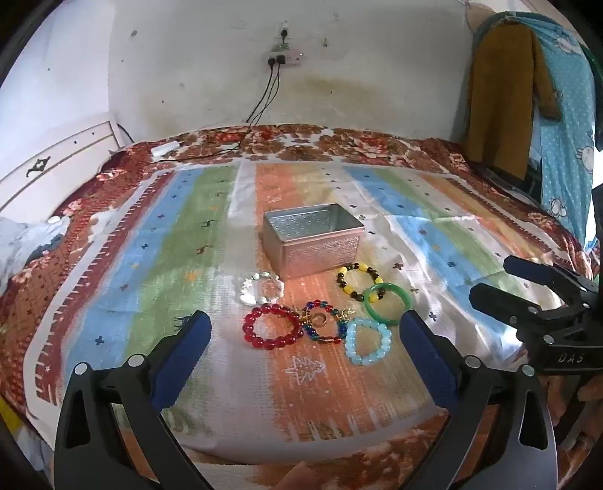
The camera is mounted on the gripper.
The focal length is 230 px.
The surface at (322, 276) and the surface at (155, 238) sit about 34.4 cm from each other.
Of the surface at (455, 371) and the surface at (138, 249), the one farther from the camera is the surface at (138, 249).
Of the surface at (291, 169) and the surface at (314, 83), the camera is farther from the surface at (314, 83).
